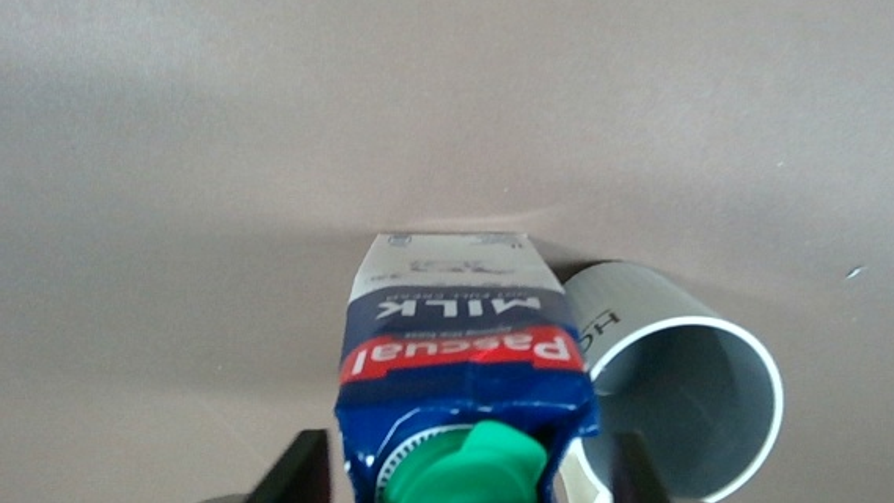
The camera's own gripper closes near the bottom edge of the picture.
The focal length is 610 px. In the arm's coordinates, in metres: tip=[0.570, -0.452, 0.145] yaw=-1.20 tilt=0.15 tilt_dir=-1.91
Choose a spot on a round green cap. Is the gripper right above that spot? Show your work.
Round green cap: at (459, 502)
Spot straight below the gripper: (469, 479)
Error right in the image ≈ -0.004 m
Error up in the image ≈ 0.019 m (as if seen from straight overhead; perspective puts the point's pixel below the landing spot)
Image right, in the arm's axes = (cos(yaw), sin(yaw)) = (cos(-1.20), sin(-1.20)) = (0.362, -0.932)
Image up, in the arm's axes = (-sin(yaw), cos(yaw)) = (0.932, 0.362)
Move = error right × image right + error up × image up = -0.004 × (0.362, -0.932) + 0.019 × (0.932, 0.362) = (0.016, 0.011) m
Target = tip + move = (0.570, -0.452) + (0.016, 0.011) = (0.586, -0.441) m
Distance to move = √(0.016² + 0.011²) = 0.019 m
Lined up (within 0.02 m)? 0.019 < 0.02, so yes
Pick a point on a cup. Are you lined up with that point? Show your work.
Cup: at (682, 376)
Spot straight below the gripper: (469, 479)
Error right in the image ≈ 0.108 m
Error up in the image ≈ -0.025 m (as if seen from straight overhead; perspective puts the point's pixel above the landing spot)
Image right, in the arm's axes = (cos(yaw), sin(yaw)) = (cos(-1.20), sin(-1.20)) = (0.362, -0.932)
Image up, in the arm's axes = (-sin(yaw), cos(yaw)) = (0.932, 0.362)
Move = error right × image right + error up × image up = 0.108 × (0.362, -0.932) + (-0.025) × (0.932, 0.362) = (0.016, -0.110) m
Target = tip + move = (0.570, -0.452) + (0.016, -0.110) = (0.586, -0.562) m
Distance to move = √(0.016² + (-0.110)²) = 0.111 m
Lined up (within 0.02 m)? 0.111 ≥ 0.02, so no
